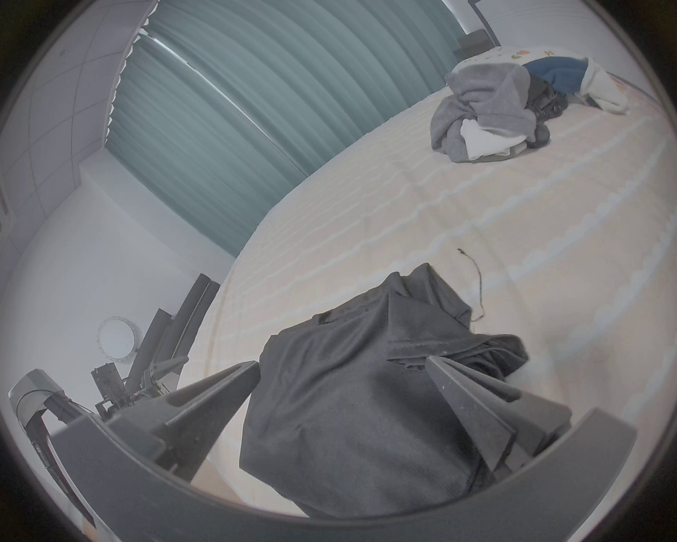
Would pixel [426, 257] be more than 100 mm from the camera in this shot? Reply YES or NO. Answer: YES
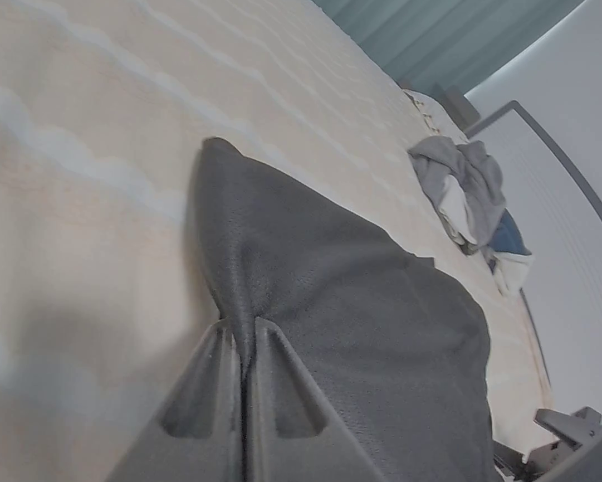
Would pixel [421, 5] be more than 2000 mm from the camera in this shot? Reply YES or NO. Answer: NO
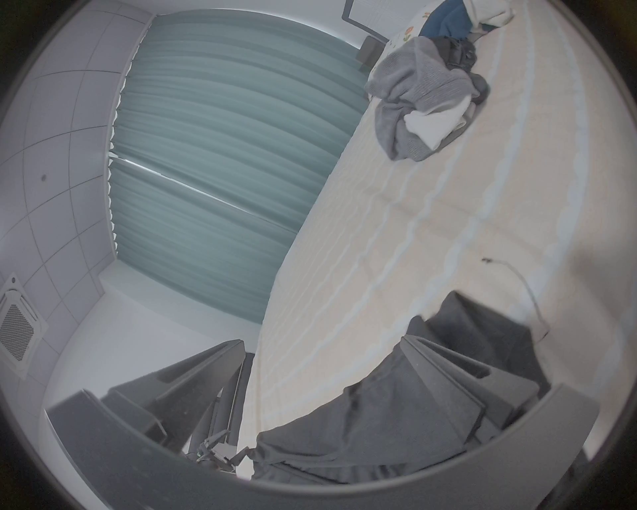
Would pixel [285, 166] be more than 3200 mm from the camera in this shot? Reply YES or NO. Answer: NO
